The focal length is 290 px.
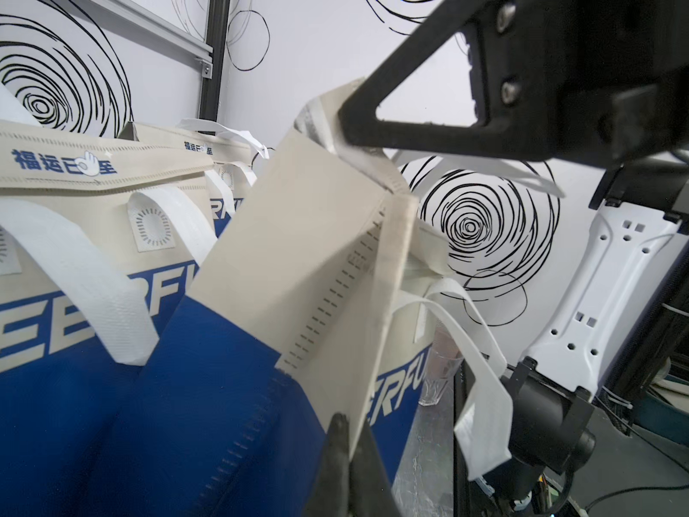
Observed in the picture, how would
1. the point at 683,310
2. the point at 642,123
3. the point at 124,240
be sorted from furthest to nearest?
the point at 683,310 > the point at 124,240 > the point at 642,123

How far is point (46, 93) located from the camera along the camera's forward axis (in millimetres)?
475

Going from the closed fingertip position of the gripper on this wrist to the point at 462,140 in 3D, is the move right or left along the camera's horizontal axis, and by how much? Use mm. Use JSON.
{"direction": "right", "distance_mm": 39}

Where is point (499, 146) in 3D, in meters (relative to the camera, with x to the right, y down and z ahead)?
(0.052, -0.035, 0.096)

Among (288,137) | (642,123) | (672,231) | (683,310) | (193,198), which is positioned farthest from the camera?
(683,310)

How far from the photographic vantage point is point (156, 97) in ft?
2.070

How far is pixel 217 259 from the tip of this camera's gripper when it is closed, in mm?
74

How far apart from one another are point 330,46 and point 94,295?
2.130 ft

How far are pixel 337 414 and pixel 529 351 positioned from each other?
298mm

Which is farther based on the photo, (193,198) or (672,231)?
(672,231)

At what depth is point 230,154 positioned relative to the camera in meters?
0.473

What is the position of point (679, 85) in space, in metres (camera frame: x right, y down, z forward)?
(0.088, -0.043, 0.075)

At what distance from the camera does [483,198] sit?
1.868ft

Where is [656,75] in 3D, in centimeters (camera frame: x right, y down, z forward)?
(8.2, -4.5, 7.5)

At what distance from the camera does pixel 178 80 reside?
0.661m

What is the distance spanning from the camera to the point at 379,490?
0.062m

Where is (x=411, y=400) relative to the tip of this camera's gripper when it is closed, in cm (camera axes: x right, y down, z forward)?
(3.1, 1.2, 4.2)

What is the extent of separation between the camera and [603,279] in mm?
285

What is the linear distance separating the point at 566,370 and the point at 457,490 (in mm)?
176

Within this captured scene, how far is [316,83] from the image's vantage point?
638mm

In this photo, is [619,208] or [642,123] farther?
[619,208]

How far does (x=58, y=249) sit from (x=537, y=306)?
68.7 centimetres

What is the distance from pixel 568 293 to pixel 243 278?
0.336m

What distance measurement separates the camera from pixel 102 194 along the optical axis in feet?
0.573

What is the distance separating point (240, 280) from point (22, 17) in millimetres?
625

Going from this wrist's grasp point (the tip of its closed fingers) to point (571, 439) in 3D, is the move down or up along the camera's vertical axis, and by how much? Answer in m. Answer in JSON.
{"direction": "down", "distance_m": 0.106}

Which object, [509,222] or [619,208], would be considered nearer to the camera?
[619,208]
